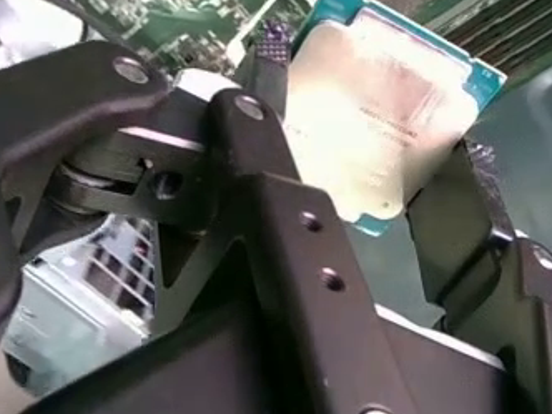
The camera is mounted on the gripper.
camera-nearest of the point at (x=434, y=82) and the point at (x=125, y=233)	the point at (x=434, y=82)
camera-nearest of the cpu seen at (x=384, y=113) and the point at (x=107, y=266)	the cpu seen at (x=384, y=113)
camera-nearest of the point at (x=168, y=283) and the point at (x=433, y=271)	the point at (x=168, y=283)
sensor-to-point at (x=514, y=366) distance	9.3 cm
